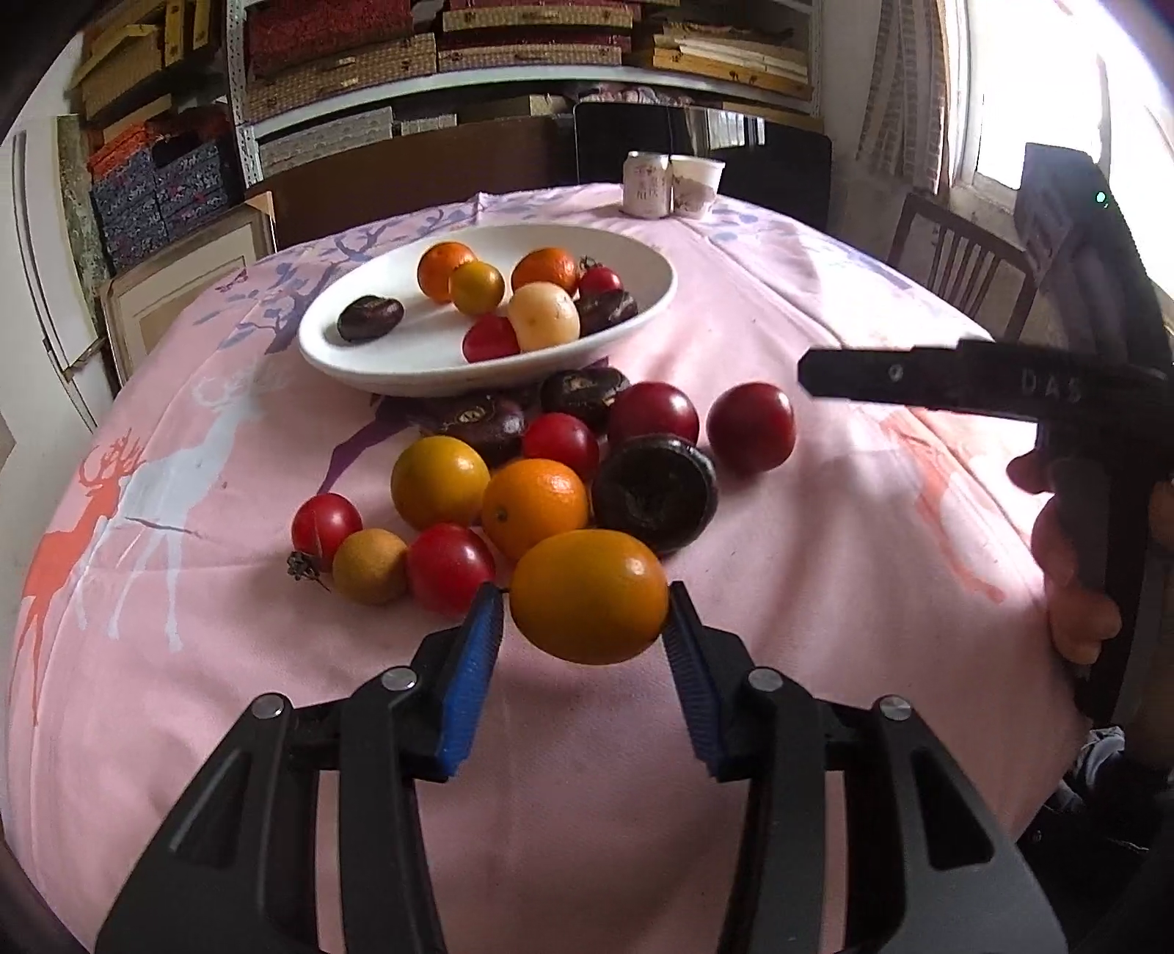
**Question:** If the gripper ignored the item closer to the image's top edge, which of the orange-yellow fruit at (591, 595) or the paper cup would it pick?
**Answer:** the orange-yellow fruit

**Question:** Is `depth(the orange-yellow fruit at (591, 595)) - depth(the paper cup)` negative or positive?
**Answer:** negative

